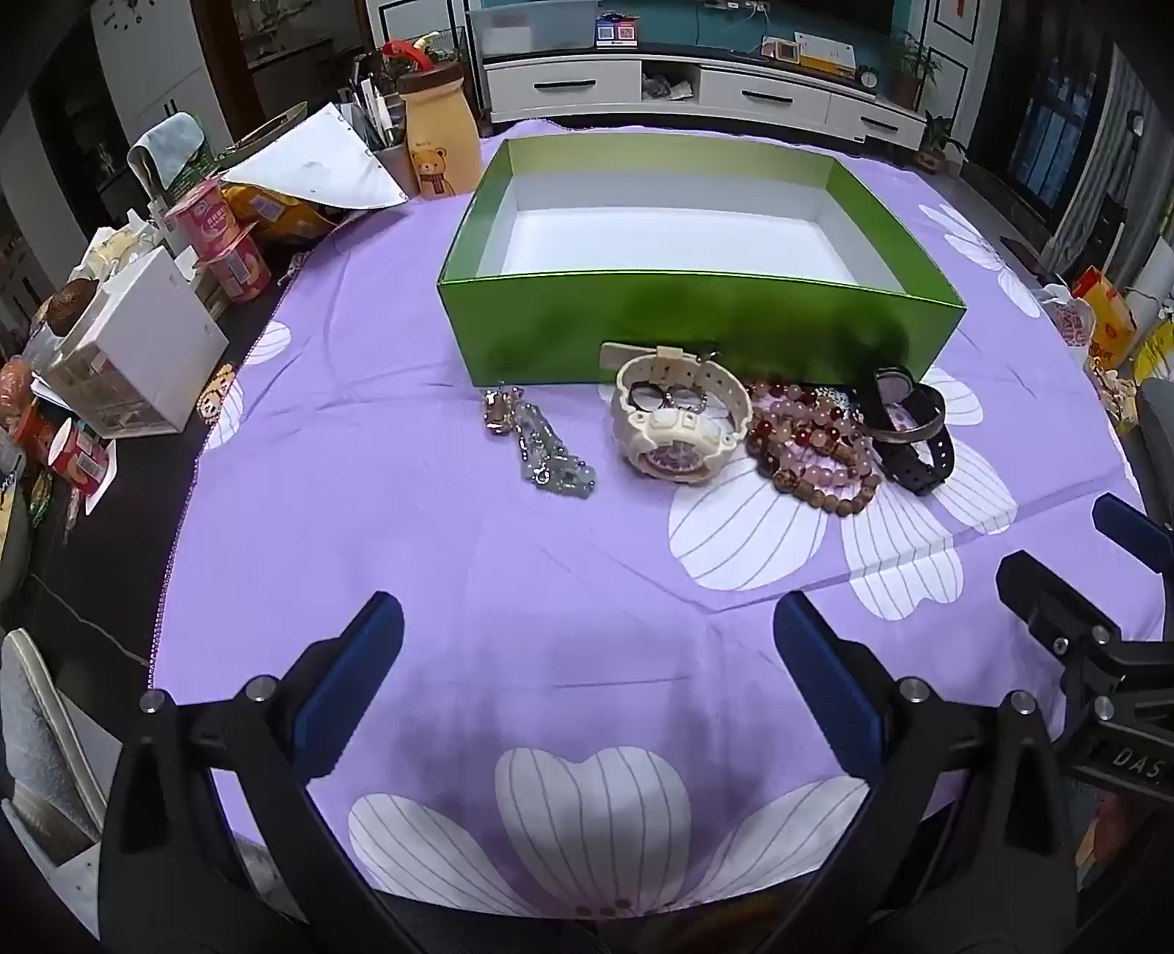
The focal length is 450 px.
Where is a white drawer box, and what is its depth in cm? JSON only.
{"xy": [577, 81], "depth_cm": 127.1}
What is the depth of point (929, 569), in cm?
17.7
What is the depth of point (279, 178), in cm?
30.1
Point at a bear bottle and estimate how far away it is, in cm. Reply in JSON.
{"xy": [442, 130], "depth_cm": 31.4}
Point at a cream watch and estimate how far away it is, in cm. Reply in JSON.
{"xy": [666, 435], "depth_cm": 18.0}
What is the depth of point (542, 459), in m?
0.209
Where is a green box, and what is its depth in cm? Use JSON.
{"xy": [588, 240], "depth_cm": 31.3}
